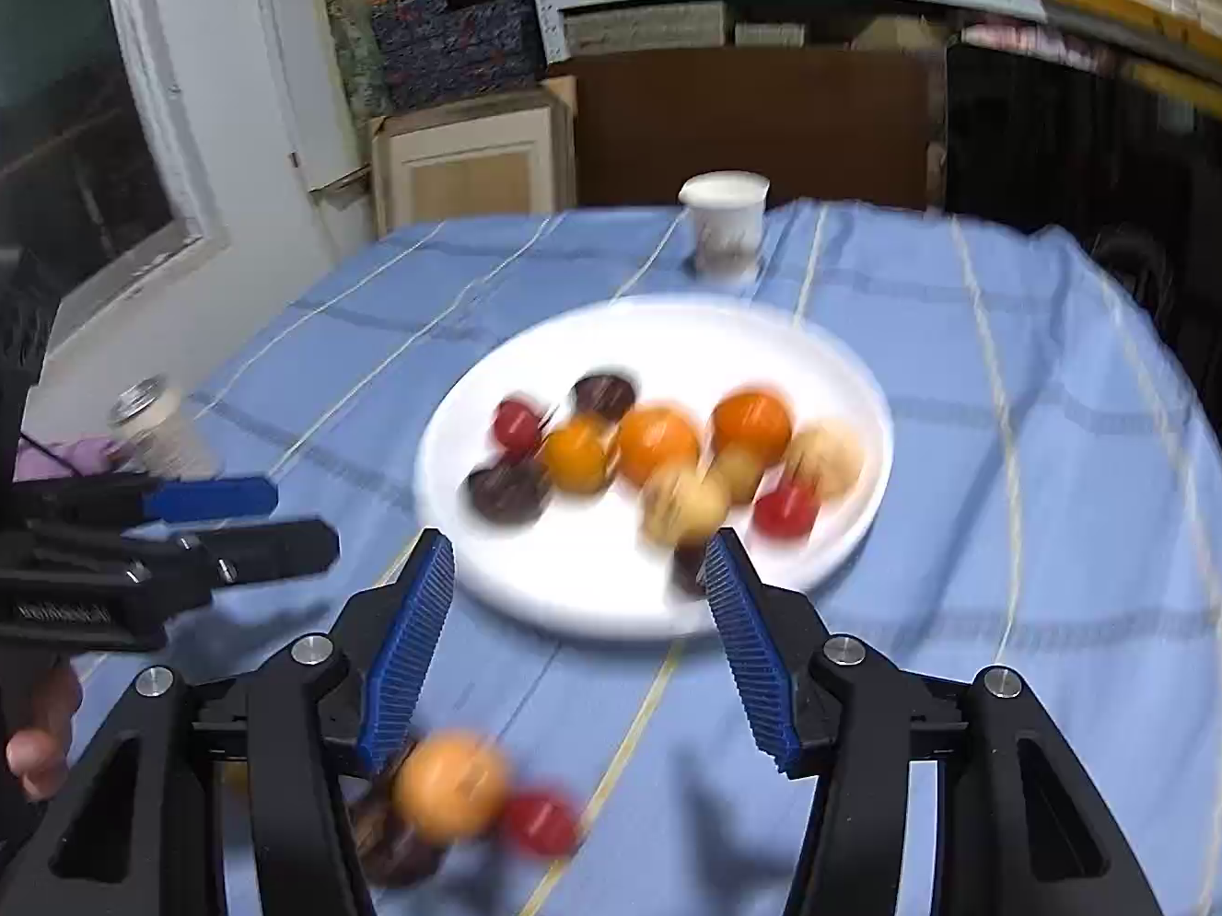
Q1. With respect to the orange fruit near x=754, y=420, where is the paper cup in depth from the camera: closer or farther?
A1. farther

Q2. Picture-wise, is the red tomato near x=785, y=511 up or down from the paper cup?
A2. down

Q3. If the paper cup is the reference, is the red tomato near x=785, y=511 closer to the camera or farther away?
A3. closer

